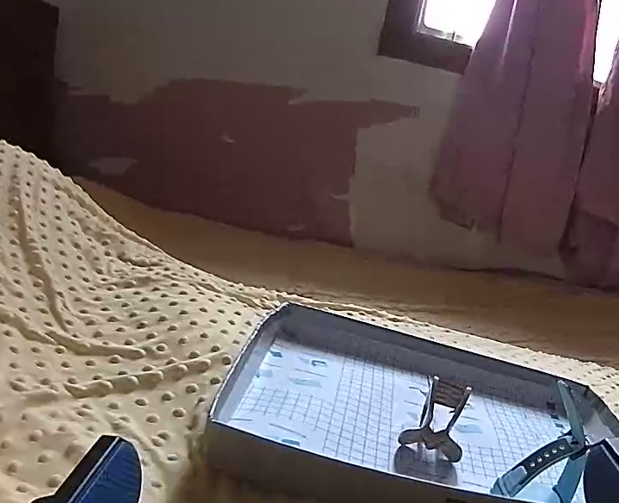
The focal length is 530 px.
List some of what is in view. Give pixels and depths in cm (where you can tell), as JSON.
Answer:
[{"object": "grey tray", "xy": [337, 480], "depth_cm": 29.4}, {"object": "beige watch", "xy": [436, 419]}]

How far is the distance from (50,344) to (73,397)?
0.244 ft

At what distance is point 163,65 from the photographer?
126.9cm

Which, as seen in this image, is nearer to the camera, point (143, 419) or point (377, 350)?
point (143, 419)

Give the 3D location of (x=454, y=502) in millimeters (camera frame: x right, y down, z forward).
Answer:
(86, 151, 285)

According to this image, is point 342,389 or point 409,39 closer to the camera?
point 342,389

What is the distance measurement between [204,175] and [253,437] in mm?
1092

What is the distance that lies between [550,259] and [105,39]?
1301 millimetres

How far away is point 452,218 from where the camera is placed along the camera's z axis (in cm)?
126.9

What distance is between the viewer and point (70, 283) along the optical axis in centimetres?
50.0

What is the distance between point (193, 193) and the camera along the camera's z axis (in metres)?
1.331

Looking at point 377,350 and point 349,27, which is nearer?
point 377,350

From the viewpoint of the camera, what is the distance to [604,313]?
3.605 feet

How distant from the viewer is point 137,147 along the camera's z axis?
1.315 meters

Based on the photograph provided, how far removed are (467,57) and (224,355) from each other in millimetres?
1073

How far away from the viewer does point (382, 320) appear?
2.212 ft

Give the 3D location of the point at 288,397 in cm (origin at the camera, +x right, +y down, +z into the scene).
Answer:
(-1.7, 11.3, 40.4)

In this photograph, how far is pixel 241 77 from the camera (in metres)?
1.268
